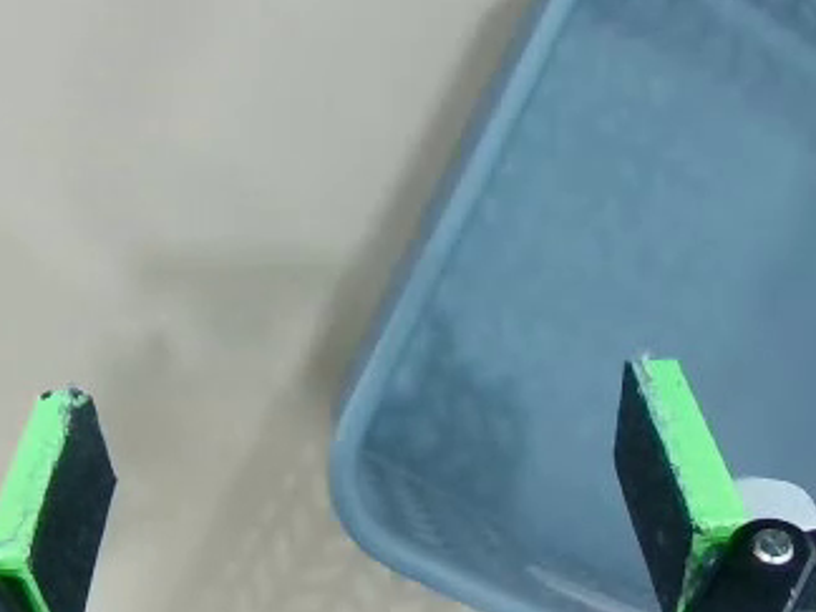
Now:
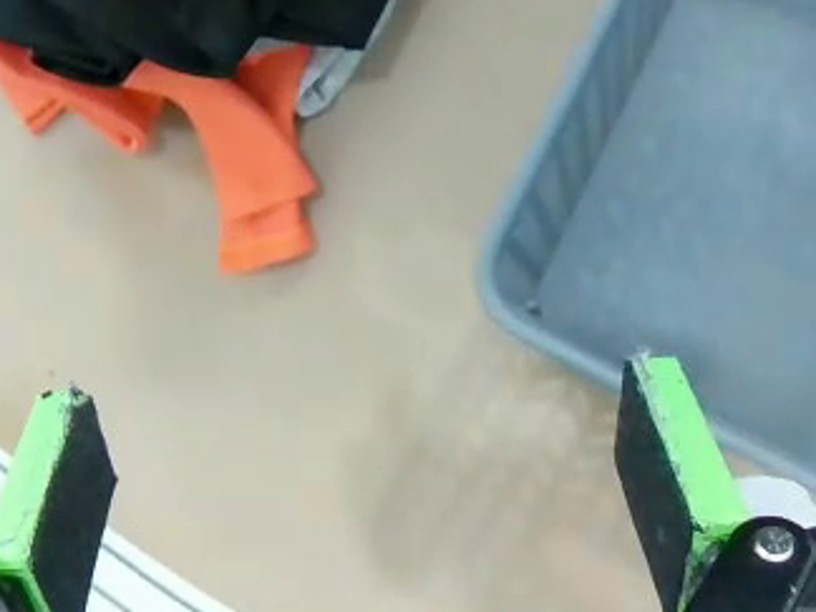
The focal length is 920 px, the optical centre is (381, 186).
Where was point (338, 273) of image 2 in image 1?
[70, 366]
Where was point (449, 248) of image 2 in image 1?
[221, 337]
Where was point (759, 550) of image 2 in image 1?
on the gripper
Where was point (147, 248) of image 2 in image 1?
out of view
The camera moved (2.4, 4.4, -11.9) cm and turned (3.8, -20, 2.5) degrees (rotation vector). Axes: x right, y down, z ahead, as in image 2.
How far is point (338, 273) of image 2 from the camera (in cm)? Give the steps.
Match in image 1: (70, 366)
Lens distortion: too large to triangulate
Depth by eye ~ 43.1 cm
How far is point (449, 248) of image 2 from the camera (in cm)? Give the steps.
Match in image 1: (221, 337)
Lens distortion: small
Corrected for the turn = (221, 337) rotated by (-3.8, 20, -2.5) degrees = (554, 401)
Disparity in y = 401 - 248 = 153 px
Pixels from centre = 401 - 186 = 215 px
Depth = (focal length * move down - pixels from centre * move ahead) / disparity = (920 * 4.4 - 215 * (-11.9)) / 153 = (4048 - (-2558.5)) / 153 = 6606.5 / 153 = 43.2 cm
